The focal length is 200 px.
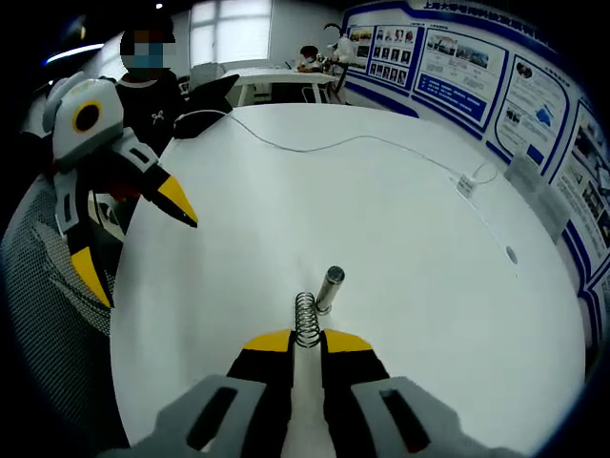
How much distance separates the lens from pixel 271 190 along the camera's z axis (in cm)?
25.3

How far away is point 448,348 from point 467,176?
1.095 ft

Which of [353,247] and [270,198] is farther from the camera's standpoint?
[270,198]

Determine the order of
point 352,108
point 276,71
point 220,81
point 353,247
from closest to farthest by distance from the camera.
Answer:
point 353,247 → point 220,81 → point 352,108 → point 276,71

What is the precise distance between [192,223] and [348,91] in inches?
172.46

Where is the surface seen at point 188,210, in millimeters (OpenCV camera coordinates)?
(-98, -20, 140)

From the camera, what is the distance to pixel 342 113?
53.3 cm

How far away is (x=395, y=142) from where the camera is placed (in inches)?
16.77

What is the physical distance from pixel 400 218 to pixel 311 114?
41.8 cm

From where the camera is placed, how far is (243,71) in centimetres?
181.9

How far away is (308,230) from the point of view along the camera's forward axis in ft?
0.708

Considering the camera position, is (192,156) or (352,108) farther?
(352,108)

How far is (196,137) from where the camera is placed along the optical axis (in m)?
0.356

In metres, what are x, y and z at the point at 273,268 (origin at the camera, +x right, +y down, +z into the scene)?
(-0.033, 0.031, 0.182)

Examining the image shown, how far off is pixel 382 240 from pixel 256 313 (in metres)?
0.153

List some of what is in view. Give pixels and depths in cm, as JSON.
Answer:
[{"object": "small spring", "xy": [306, 321], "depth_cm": 14.9}]

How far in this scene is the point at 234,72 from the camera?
179.5cm

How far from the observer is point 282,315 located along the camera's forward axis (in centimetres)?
15.5
